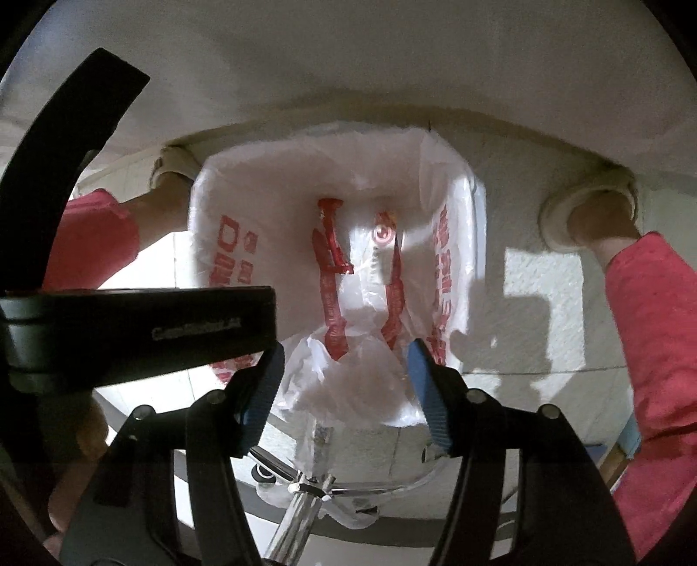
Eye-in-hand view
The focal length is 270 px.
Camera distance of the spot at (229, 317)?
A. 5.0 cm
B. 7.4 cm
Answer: B
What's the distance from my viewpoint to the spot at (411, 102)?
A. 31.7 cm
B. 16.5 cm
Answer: B
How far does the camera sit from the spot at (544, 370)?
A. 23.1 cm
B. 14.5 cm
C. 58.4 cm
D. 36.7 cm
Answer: D
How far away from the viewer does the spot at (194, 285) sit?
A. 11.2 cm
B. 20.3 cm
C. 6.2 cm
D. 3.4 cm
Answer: B
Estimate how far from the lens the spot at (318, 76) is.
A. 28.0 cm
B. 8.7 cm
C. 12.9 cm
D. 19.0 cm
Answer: C
